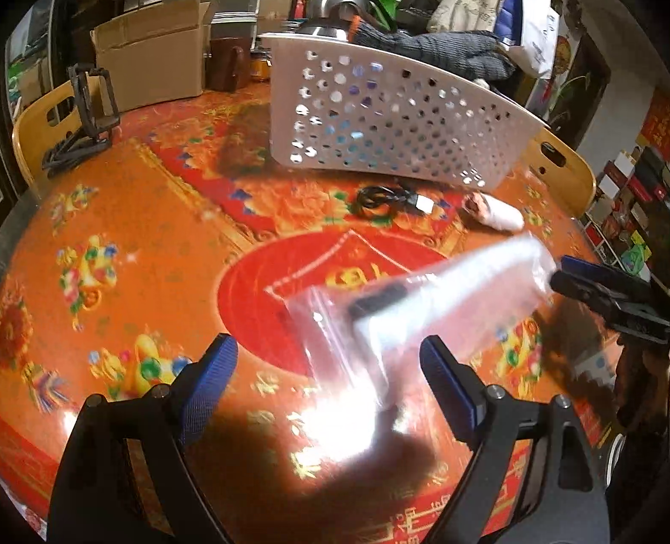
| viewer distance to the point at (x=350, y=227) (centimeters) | 19.7 |
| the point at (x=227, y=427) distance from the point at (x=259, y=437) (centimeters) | 1.6 |
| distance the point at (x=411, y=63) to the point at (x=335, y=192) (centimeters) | 12.8 |
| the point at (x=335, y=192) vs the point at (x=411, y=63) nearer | point at (x=411, y=63) |
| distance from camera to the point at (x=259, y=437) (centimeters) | 10.2 |
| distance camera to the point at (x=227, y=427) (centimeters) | 10.2 |
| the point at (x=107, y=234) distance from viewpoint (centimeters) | 14.8 |
